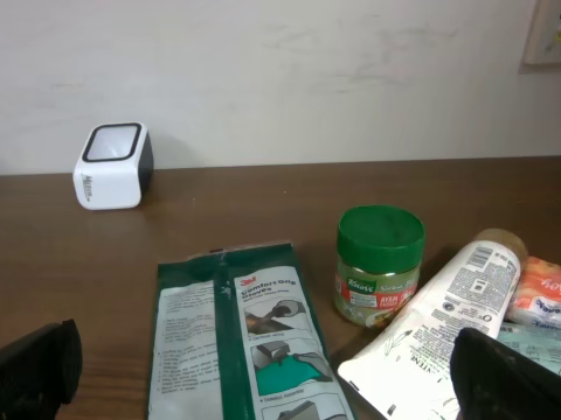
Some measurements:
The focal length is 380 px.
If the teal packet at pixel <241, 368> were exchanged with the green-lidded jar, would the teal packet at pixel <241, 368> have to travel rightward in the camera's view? yes
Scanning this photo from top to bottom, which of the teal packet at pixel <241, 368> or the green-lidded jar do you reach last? the teal packet
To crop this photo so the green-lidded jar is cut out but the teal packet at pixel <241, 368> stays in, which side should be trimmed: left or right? right
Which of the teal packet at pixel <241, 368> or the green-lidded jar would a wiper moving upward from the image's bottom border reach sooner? the teal packet
